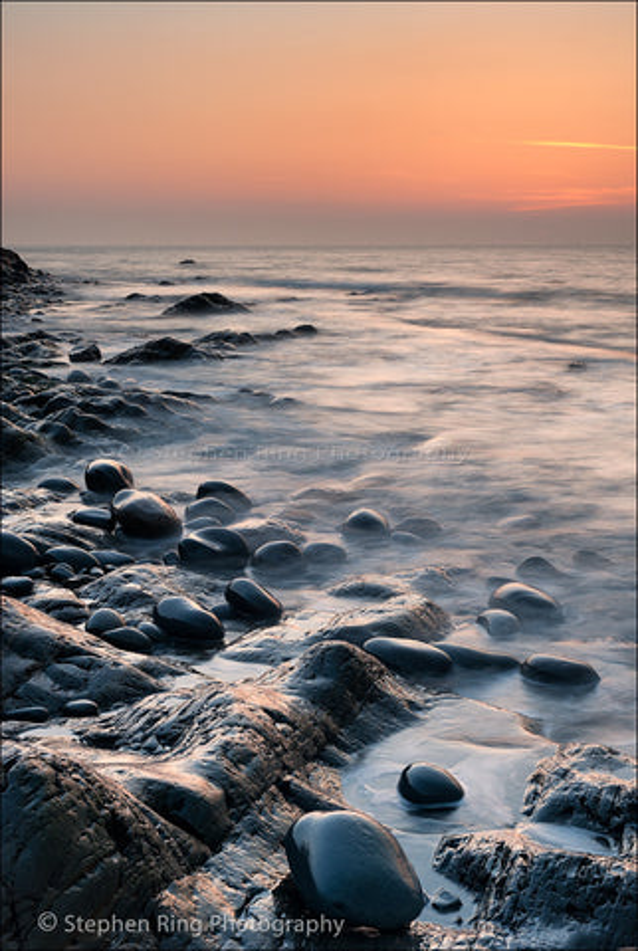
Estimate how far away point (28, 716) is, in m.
2.291
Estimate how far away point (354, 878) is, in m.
1.535
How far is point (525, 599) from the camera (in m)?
3.789
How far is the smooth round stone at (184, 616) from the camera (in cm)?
314.8
